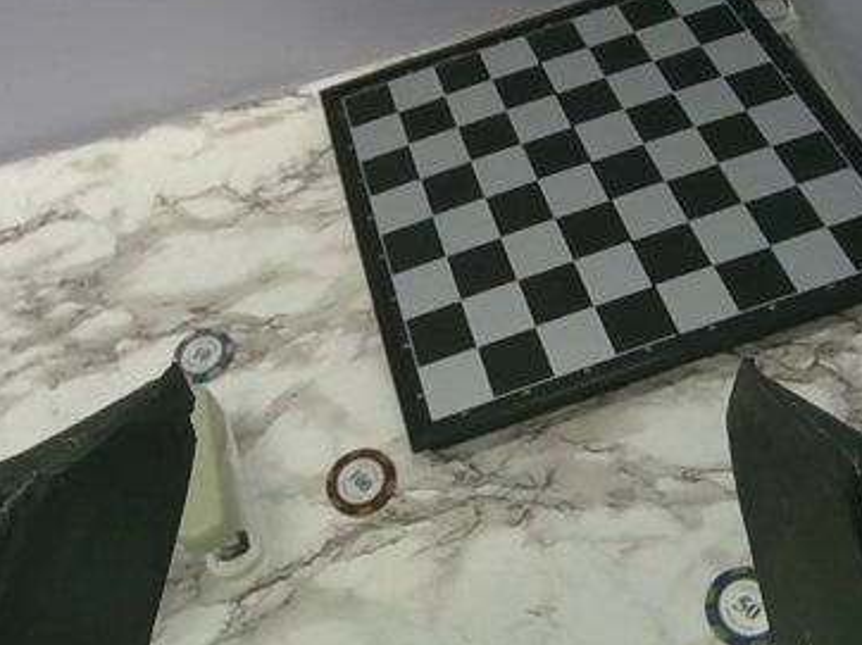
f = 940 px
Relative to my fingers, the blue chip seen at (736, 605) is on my right.
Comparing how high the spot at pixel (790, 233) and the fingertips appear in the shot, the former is higher.
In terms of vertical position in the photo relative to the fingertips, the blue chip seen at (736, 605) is further down.
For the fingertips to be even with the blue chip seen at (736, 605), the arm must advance 9 centimeters.
